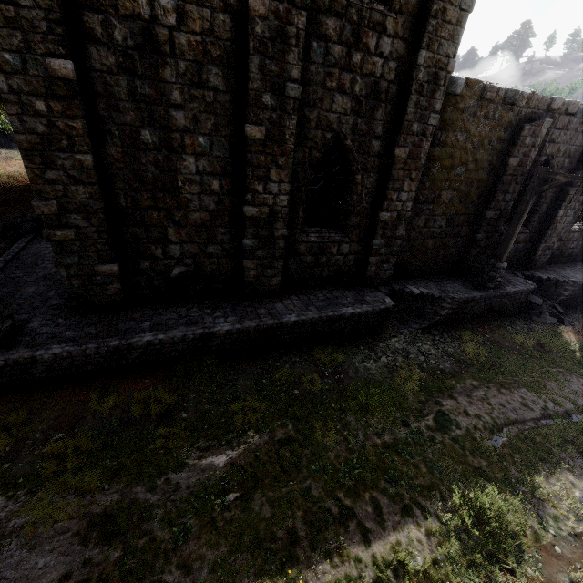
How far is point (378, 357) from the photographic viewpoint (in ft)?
31.0

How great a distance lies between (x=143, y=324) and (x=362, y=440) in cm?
638

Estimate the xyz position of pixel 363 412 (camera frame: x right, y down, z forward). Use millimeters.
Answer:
(1766, 2944, 7109)

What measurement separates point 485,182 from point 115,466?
1451 cm

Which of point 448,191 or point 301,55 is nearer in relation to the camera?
point 301,55

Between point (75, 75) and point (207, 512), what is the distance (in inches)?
337

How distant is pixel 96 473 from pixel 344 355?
6728 mm

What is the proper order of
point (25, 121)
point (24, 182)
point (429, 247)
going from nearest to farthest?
point (25, 121), point (429, 247), point (24, 182)

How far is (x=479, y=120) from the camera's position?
9.91 metres

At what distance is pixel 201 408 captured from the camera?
6.93 meters

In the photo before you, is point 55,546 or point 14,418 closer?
point 55,546

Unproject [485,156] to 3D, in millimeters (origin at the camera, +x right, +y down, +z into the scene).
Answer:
(7177, -4992, 10758)

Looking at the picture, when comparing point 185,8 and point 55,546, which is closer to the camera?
point 55,546

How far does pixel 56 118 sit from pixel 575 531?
13.2m

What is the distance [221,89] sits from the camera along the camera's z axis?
6914mm

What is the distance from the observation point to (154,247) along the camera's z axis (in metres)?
8.20

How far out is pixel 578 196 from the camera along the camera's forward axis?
13.4 m

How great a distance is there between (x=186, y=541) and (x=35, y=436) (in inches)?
150

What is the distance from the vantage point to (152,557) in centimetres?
447

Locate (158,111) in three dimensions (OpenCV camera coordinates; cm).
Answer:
(-307, -414, 671)

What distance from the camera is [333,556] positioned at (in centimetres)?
477

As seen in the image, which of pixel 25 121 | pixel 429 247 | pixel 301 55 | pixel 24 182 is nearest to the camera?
pixel 25 121

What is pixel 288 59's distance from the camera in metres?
6.79
